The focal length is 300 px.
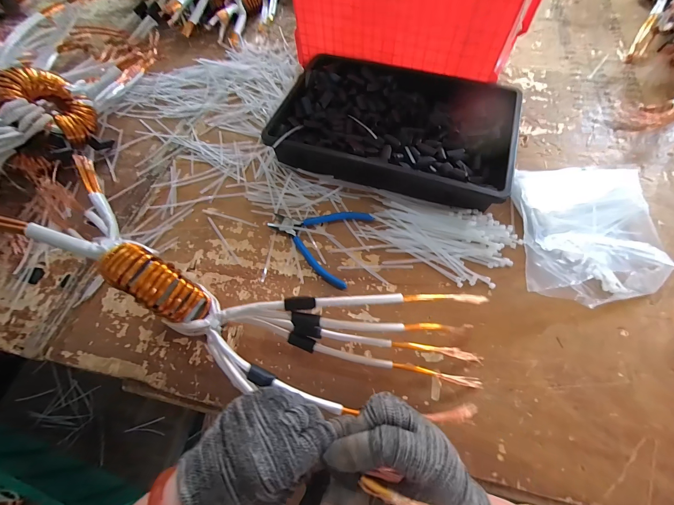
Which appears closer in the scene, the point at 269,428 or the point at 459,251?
the point at 269,428

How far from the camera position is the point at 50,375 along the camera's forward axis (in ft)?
3.013

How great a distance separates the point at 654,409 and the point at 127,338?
616mm

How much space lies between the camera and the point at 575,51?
2.137 feet

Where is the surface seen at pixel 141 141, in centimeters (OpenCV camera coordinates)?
(-36.1, -20.5, 55.2)

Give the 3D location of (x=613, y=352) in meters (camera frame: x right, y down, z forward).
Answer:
(0.329, 0.118, 0.356)

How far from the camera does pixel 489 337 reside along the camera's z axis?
0.367 metres

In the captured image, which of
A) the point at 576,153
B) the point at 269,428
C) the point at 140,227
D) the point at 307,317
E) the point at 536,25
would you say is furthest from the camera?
the point at 536,25

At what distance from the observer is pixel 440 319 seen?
1.257 ft

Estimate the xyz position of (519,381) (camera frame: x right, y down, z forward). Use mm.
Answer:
(209, 148, 343)

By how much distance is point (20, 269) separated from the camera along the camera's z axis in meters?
0.422

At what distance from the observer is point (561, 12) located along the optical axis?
2.397 feet

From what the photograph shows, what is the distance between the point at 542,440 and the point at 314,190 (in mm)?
425

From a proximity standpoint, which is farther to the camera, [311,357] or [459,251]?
[459,251]

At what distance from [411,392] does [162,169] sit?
0.521m

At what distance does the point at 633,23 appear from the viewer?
2.268 ft

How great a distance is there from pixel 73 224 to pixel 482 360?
1.960 feet

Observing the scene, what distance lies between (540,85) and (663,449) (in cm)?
61.3

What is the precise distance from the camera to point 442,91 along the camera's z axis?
0.551 meters

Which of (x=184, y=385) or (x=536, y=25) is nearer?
(x=184, y=385)

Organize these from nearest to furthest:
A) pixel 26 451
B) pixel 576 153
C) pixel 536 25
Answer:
pixel 576 153 < pixel 536 25 < pixel 26 451

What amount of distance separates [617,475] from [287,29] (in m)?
0.968

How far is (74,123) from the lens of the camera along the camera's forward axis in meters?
0.498
